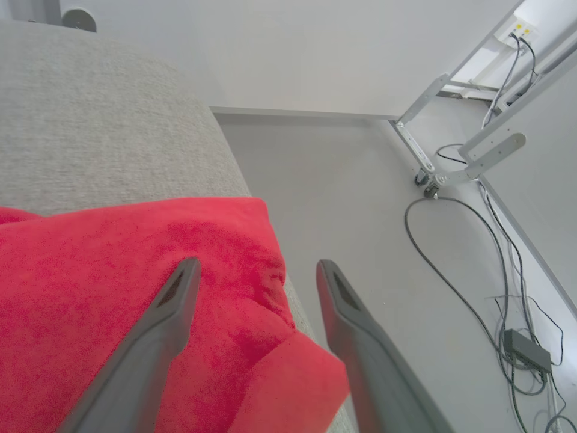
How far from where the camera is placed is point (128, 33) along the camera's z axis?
1.357 feet

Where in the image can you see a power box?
[527, 350]

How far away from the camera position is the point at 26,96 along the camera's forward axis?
0.526 ft

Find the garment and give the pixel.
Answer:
[48, 312]

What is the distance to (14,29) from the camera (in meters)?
0.186

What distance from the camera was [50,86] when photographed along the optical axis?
0.562 feet

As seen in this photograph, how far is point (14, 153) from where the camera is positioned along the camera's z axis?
0.460 ft
